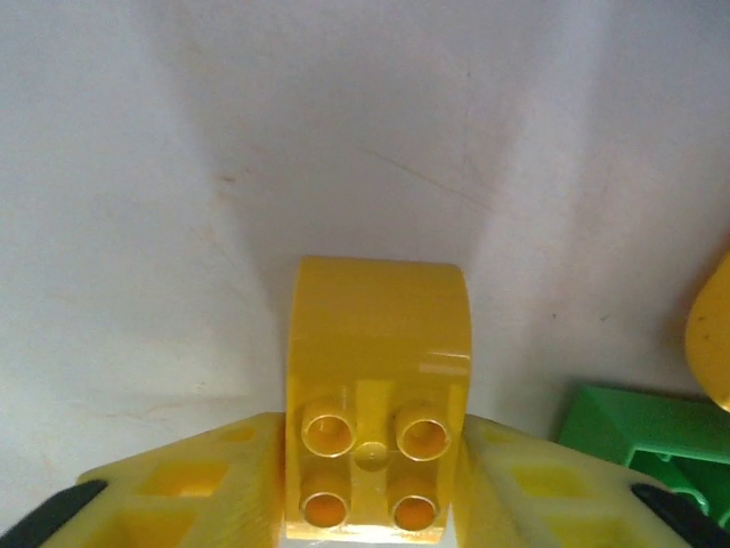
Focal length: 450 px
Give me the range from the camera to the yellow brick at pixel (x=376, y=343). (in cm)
7.7 centimetres
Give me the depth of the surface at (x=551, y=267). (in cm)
9.1 centimetres
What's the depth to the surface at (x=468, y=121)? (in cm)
8.2 centimetres
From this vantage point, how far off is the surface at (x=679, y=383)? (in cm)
10.0 centimetres
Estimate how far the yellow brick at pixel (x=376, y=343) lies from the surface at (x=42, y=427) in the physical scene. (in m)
0.081 metres
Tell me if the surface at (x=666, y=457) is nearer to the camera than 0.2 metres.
yes
